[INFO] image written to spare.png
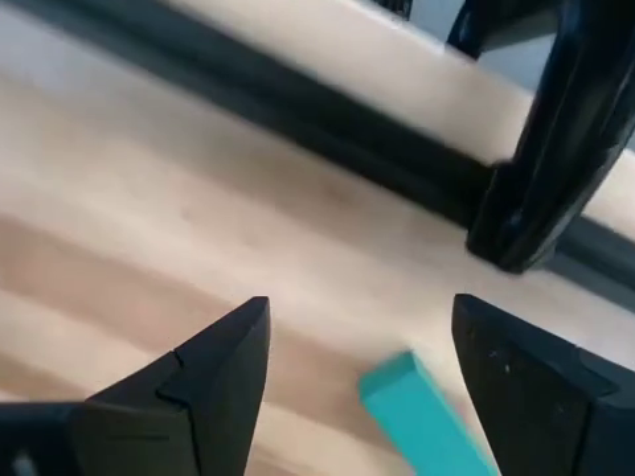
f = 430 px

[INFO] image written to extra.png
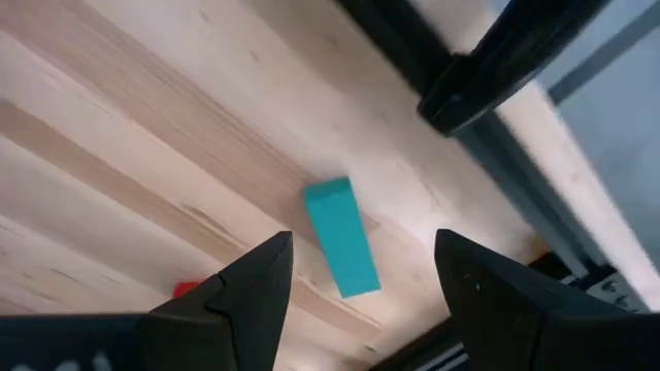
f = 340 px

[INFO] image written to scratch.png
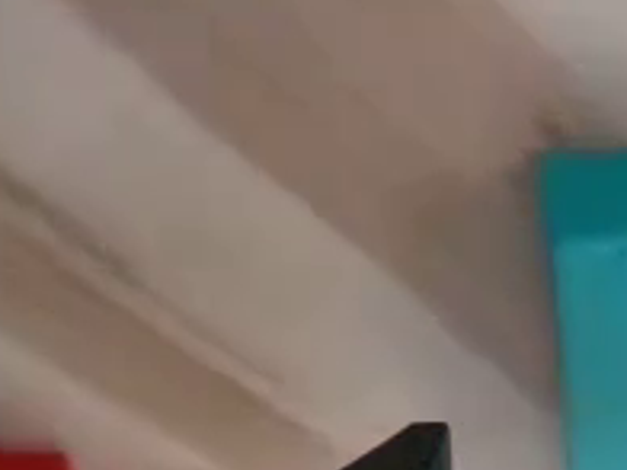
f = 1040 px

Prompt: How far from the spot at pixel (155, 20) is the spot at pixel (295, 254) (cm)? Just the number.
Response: 3.3

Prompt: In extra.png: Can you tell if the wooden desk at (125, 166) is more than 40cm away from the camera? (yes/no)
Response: No

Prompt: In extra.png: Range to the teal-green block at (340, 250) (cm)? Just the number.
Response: 17.8

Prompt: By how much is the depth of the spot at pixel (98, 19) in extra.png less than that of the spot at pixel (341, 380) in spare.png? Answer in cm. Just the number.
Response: 3.8

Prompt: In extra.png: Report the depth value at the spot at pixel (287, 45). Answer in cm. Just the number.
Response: 13.8

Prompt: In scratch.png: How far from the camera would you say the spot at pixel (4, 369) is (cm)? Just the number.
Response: 14.5

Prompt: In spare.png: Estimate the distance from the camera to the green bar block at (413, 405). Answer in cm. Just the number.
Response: 15.1

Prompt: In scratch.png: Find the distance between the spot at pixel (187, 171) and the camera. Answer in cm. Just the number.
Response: 11.9

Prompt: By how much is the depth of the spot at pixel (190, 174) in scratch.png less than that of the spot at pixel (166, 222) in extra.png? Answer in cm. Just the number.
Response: 5.7

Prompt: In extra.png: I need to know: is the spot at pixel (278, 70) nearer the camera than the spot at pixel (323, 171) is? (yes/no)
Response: Yes

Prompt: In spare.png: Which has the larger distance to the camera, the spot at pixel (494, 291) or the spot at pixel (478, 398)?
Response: spot at pixel (494, 291)

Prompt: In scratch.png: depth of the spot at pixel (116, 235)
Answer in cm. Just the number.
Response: 12.7

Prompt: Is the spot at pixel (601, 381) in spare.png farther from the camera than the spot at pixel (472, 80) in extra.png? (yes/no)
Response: No

